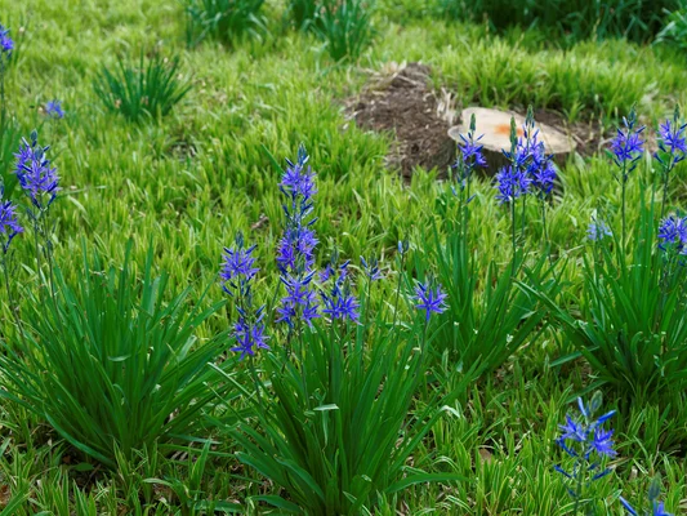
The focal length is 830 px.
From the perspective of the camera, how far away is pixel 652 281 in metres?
2.51

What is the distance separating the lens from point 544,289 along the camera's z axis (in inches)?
104

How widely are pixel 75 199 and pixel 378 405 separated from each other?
2107 millimetres

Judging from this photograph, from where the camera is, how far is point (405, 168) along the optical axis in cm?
414

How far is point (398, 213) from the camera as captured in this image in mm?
3444

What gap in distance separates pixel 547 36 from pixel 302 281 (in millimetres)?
4536

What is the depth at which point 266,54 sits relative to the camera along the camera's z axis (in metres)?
5.38

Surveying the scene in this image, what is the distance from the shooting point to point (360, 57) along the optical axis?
5.20 meters

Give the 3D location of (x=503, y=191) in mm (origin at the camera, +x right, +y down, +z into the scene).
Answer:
(493, -205, 2574)

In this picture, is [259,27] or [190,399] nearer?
[190,399]

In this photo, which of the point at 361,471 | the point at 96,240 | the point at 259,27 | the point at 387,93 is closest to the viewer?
the point at 361,471

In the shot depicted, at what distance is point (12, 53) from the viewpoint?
5.23 meters

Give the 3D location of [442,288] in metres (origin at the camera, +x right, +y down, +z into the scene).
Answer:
(0.32, 0.10, 2.67)

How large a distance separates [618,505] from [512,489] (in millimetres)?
266

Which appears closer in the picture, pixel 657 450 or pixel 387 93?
pixel 657 450

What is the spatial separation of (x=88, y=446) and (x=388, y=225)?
63.7 inches

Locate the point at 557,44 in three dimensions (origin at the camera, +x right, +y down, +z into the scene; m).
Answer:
(1.42, -1.42, 5.56)

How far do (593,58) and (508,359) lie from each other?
2816 mm

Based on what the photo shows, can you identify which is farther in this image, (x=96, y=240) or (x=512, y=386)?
(x=96, y=240)

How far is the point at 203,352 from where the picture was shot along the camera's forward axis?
7.73ft

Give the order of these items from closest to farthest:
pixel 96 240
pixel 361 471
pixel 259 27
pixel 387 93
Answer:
pixel 361 471
pixel 96 240
pixel 387 93
pixel 259 27

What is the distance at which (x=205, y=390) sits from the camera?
7.69ft

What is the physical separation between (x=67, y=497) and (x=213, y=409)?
1.43 ft
